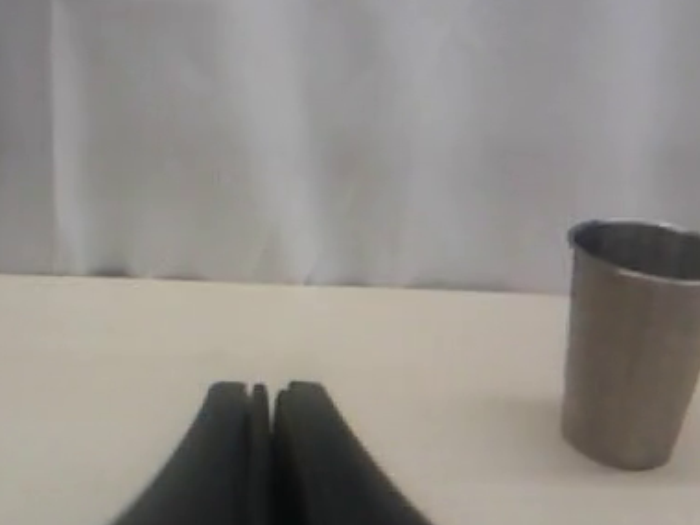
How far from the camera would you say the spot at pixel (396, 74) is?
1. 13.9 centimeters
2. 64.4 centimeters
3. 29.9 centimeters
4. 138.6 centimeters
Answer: 2
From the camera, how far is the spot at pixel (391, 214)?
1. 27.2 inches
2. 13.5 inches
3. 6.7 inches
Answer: 1
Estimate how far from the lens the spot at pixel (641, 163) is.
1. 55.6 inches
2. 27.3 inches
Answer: 2
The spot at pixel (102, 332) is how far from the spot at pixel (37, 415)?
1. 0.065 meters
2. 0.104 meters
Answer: 2
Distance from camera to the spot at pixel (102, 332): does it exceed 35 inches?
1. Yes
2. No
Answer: 2
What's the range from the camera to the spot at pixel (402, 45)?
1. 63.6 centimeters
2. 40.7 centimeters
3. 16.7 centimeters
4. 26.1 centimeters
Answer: 1
